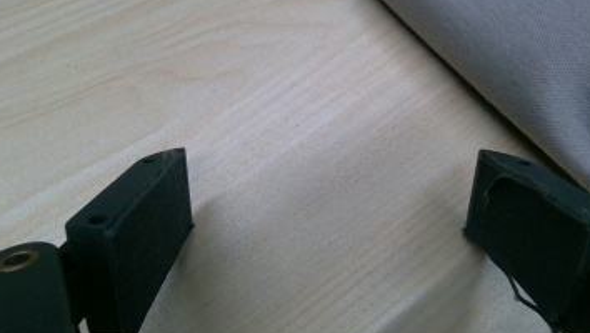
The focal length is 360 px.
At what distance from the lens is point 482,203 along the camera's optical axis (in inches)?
3.37

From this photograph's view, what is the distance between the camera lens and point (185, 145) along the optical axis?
0.378ft

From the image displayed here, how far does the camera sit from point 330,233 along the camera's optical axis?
102mm

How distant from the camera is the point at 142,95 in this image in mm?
124

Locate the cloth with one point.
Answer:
(547, 54)

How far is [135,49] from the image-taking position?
0.133 metres

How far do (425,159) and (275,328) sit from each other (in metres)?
0.065

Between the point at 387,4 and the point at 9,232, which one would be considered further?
the point at 387,4

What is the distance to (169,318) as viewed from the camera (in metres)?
0.094

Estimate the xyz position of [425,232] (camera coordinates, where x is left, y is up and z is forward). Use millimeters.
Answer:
(-37, -18, 102)

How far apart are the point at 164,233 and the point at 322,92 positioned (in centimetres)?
7.1

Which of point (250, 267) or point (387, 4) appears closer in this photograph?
point (250, 267)

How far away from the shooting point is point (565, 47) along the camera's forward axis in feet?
0.326

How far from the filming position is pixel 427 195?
10.6cm

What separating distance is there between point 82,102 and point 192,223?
62 mm

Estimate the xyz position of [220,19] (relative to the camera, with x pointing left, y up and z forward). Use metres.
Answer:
(0.029, 0.058, 0.139)

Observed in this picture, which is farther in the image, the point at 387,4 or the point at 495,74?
the point at 387,4

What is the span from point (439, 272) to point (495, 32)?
7.3 cm
